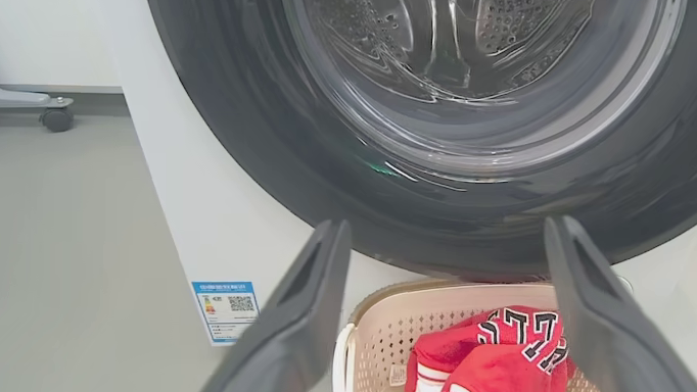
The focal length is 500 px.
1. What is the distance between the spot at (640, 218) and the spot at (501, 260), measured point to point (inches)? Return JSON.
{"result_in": 4.6}
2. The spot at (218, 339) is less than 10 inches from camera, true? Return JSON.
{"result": false}
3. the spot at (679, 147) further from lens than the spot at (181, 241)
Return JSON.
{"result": false}
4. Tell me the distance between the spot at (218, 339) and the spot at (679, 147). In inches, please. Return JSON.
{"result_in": 21.2}
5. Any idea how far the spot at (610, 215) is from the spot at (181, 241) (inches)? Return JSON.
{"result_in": 16.1}
